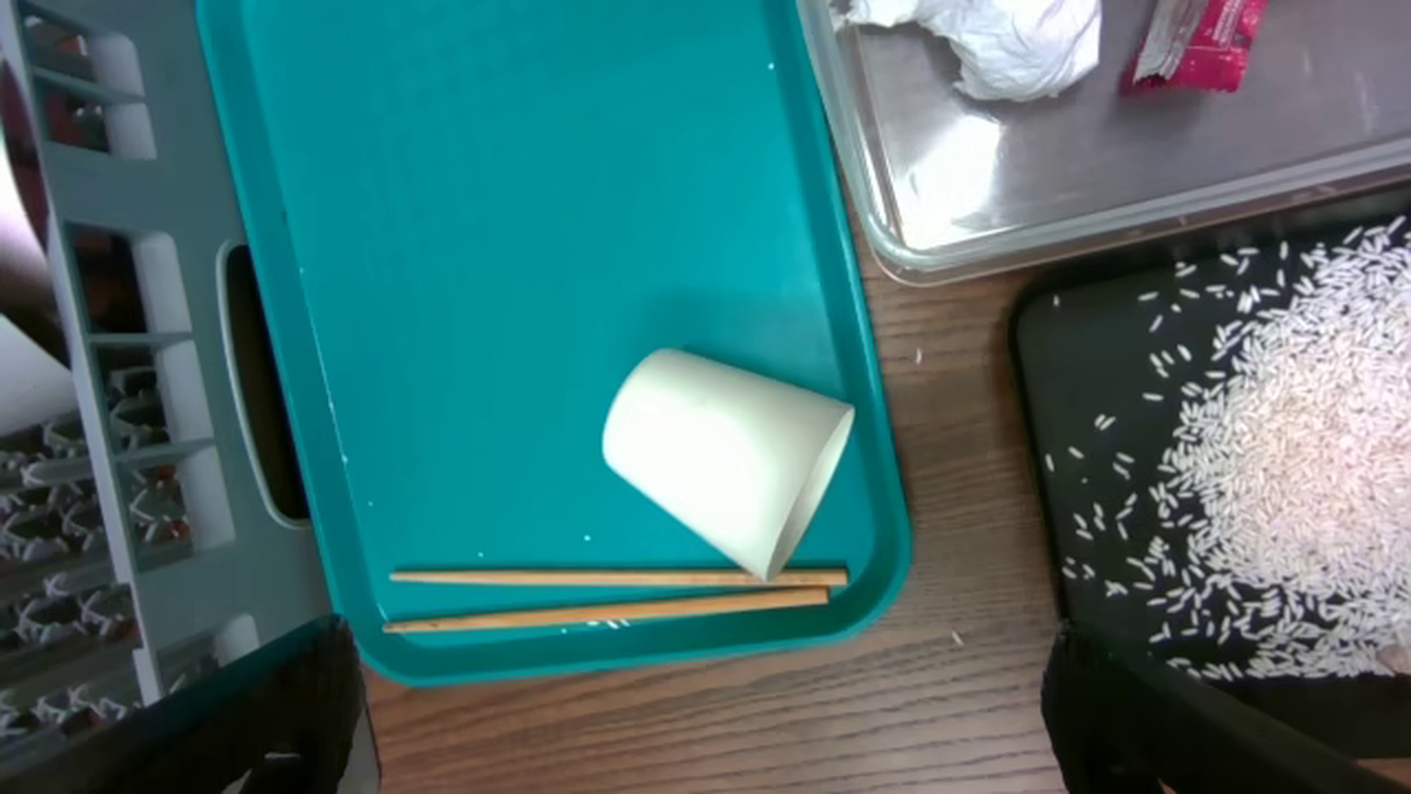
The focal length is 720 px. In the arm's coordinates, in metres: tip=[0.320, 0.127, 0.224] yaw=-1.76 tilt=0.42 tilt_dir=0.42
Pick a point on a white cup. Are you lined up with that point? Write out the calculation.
White cup: at (722, 440)
Where the gripper would land: (820, 445)
Offset right in the image ≈ -0.037 m
Offset up in the image ≈ 0.001 m
Image right, in the arm's axes = (cos(yaw), sin(yaw)) = (cos(-1.76), sin(-1.76)) = (-0.188, -0.982)
Image up, in the arm's axes = (-sin(yaw), cos(yaw)) = (0.982, -0.188)
Move = offset right × image right + offset up × image up = -0.037 × (-0.188, -0.982) + 0.001 × (0.982, -0.188) = (0.008, 0.036) m
New position = tip + move = (0.320, 0.127) + (0.008, 0.036) = (0.328, 0.163) m
Distance to move = √(0.008² + 0.036²) = 0.037 m
Lined up (within 0.02 m)? 0.037 ≥ 0.02, so no
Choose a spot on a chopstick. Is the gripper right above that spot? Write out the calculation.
Chopstick: at (801, 596)
Where the gripper would land: (820, 445)
Offset right in the image ≈ -0.010 m
Offset up in the image ≈ -0.076 m
Image right, in the arm's axes = (cos(yaw), sin(yaw)) = (cos(-1.76), sin(-1.76)) = (-0.188, -0.982)
Image up, in the arm's axes = (-sin(yaw), cos(yaw)) = (0.982, -0.188)
Move = offset right × image right + offset up × image up = -0.010 × (-0.188, -0.982) + (-0.076) × (0.982, -0.188) = (-0.073, 0.024) m
New position = tip + move = (0.320, 0.127) + (-0.073, 0.024) = (0.247, 0.151) m
Distance to move = √((-0.073)² + 0.024²) = 0.077 m
Lined up (within 0.02 m)? 0.077 ≥ 0.02, so no
